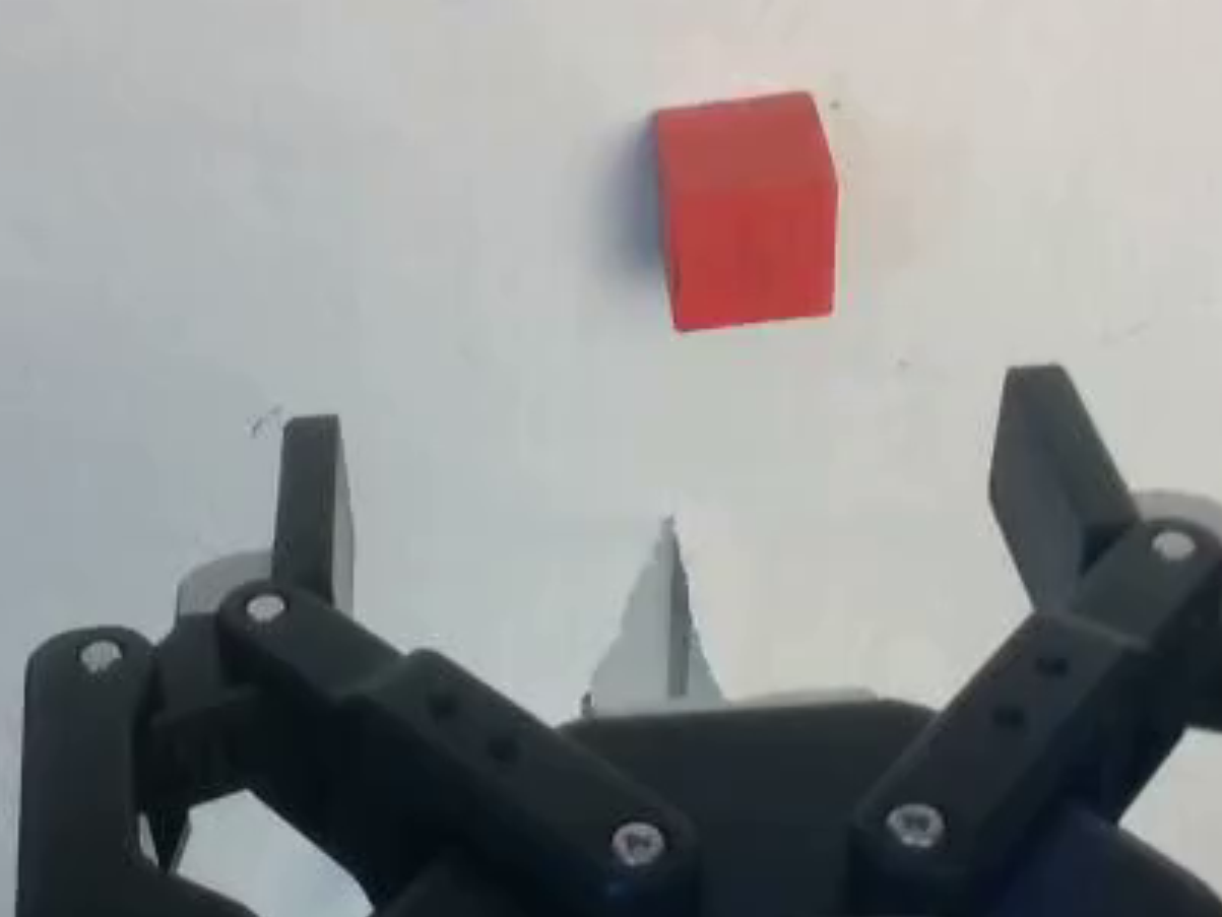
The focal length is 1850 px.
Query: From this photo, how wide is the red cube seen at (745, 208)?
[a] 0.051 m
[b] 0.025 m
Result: [a] 0.051 m
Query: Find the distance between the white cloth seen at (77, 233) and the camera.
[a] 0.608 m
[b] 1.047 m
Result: [a] 0.608 m
